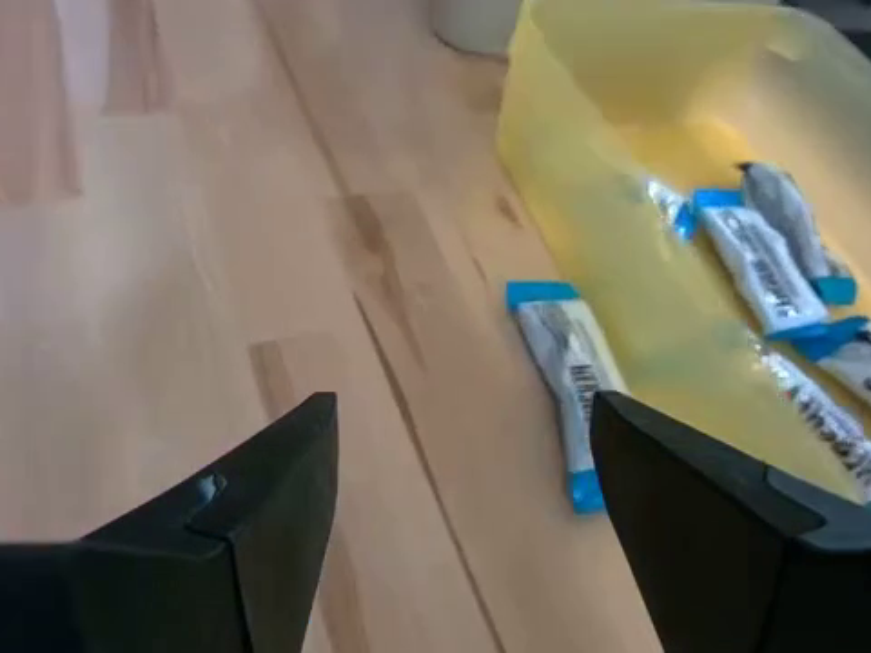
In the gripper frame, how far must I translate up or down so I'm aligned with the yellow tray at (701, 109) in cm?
up: 5.2 cm
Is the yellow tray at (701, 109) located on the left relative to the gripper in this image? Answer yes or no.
no
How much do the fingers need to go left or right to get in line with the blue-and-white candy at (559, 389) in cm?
right: 3.7 cm
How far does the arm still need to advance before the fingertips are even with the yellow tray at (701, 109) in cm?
about 26.9 cm
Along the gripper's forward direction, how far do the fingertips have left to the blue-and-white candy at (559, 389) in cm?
about 9.2 cm
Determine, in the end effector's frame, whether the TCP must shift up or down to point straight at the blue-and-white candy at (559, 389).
down
